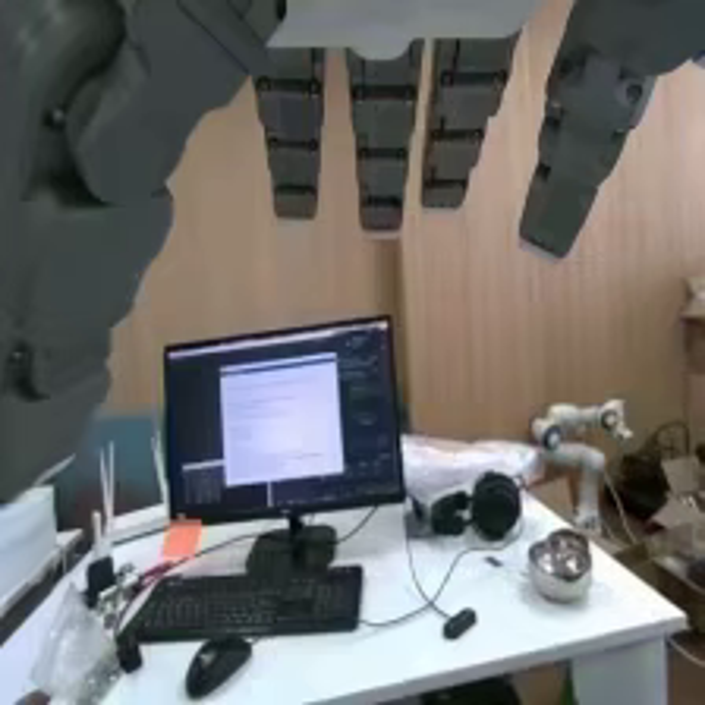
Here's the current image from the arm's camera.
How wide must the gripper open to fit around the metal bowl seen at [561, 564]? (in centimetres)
about 10.5 cm

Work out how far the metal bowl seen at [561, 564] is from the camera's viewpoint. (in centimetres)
about 77.9 cm

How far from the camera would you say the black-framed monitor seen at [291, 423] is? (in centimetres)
about 99.6 cm

